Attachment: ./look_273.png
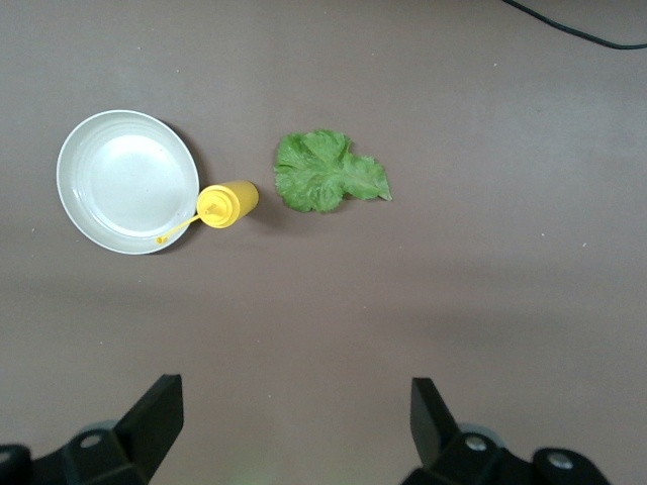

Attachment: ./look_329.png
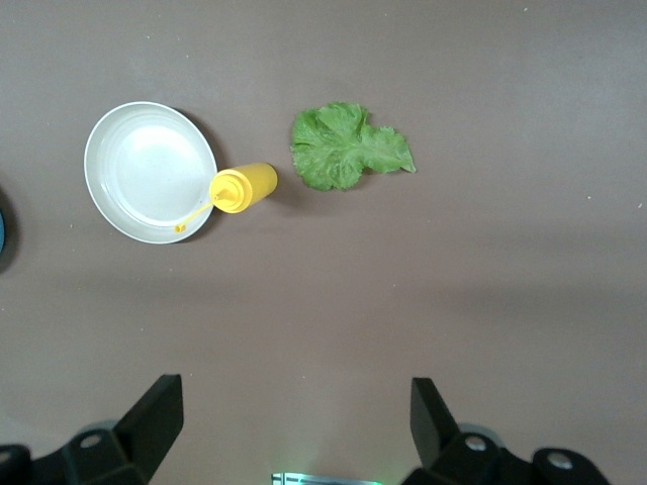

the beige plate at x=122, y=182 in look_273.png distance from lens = 55.5 cm
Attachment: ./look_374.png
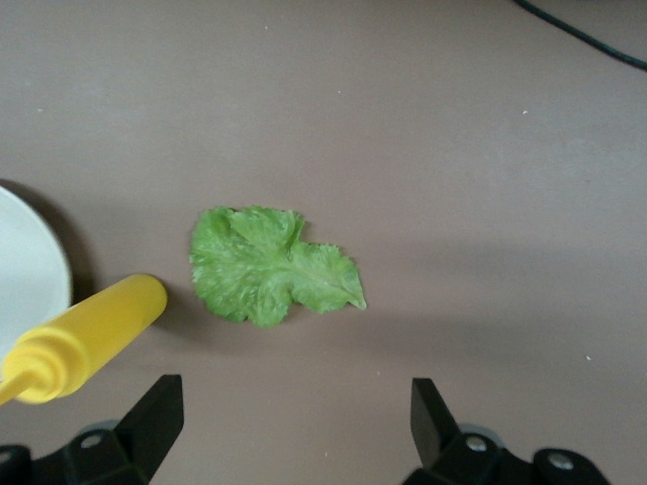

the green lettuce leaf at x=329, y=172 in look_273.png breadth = 14.5 cm
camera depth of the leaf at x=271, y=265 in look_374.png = 35.5 cm
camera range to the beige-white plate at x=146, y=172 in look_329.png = 56.6 cm
